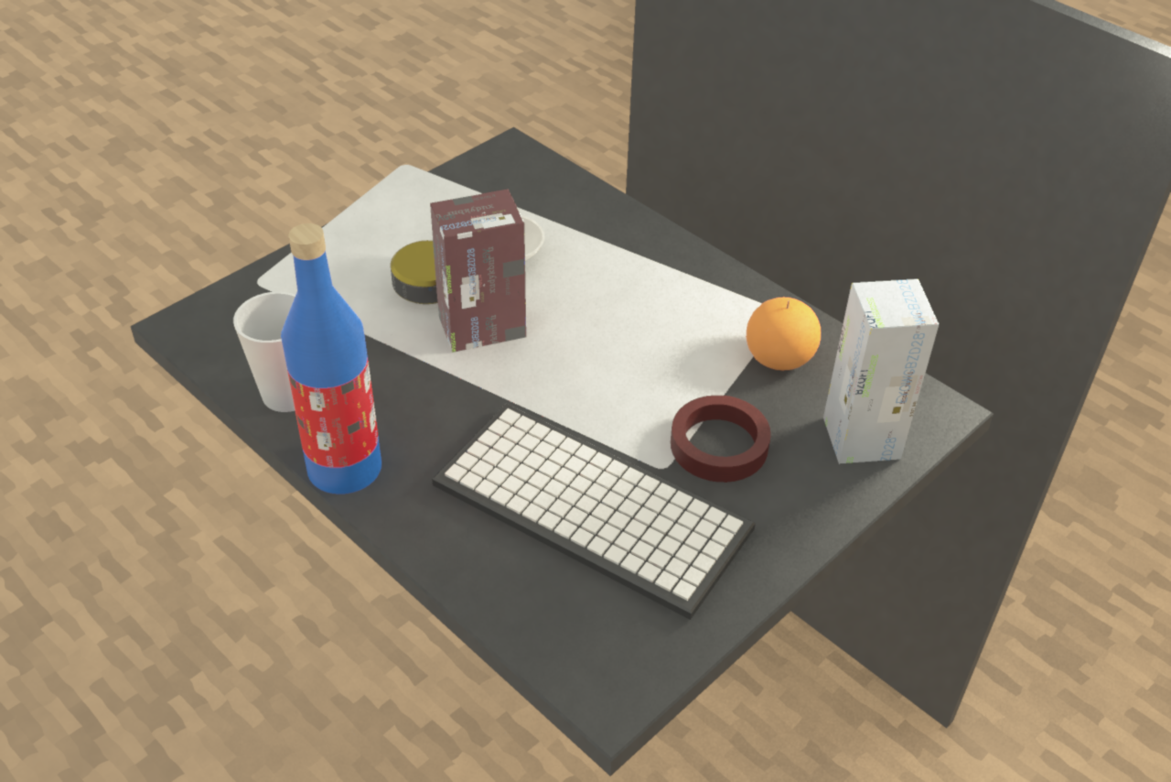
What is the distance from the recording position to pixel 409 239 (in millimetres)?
1607

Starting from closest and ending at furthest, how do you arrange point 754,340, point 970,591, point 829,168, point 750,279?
point 754,340 → point 750,279 → point 829,168 → point 970,591

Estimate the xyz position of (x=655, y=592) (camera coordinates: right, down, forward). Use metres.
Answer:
(0.066, 0.189, 1.214)

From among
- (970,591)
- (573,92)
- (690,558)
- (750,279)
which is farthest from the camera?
(573,92)

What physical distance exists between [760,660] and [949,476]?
22.60 inches

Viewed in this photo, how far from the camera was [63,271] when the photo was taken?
9.832ft

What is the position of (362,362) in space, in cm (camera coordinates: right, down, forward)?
(-21.0, -2.7, 121.9)

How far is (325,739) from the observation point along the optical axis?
2152 millimetres

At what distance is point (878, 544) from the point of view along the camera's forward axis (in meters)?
2.075

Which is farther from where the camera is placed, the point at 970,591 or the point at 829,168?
the point at 970,591

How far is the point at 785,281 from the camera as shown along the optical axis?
1926 millimetres

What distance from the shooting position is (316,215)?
10.389 feet

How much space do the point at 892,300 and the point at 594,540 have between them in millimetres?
369

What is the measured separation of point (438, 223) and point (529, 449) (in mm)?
256

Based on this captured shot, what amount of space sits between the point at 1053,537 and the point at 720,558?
1471mm

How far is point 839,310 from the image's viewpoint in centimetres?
187.4

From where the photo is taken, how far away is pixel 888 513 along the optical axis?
1320 millimetres

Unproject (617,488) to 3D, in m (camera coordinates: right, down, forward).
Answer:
(0.033, 0.098, 1.301)

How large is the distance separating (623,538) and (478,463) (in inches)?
6.88

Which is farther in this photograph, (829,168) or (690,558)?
(829,168)

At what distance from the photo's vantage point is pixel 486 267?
1.392 meters

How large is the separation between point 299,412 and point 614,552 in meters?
0.331

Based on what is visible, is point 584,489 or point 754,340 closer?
point 584,489
